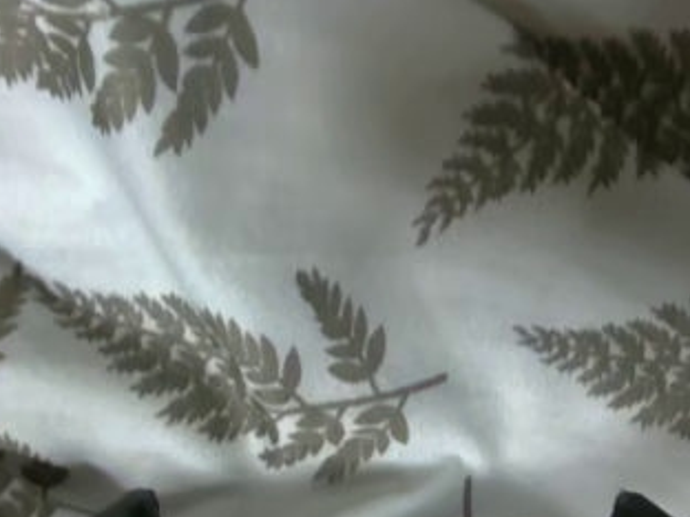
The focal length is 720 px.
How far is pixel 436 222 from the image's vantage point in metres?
0.165

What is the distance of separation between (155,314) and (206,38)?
6.3 centimetres

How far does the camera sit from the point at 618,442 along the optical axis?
6.58 inches

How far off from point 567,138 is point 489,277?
0.035m

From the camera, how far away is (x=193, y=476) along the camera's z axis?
0.172 metres

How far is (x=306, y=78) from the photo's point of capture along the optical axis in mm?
163

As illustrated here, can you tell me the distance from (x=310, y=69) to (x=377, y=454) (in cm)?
9.1

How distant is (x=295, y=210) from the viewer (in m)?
0.165

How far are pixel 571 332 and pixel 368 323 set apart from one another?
0.048 metres

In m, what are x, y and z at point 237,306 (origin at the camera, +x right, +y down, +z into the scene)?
(-0.025, 0.011, 0.167)

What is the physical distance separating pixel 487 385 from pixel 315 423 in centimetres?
4.2

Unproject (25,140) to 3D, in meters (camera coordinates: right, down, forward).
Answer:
(-0.069, -0.026, 0.160)

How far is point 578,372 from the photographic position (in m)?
0.166

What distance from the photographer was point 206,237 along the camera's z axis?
0.164 m

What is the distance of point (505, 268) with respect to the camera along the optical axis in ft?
0.535

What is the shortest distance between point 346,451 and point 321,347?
26 mm

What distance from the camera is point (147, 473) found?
17.2 centimetres

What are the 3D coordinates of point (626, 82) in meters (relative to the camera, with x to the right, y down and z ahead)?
(0.064, -0.040, 0.160)
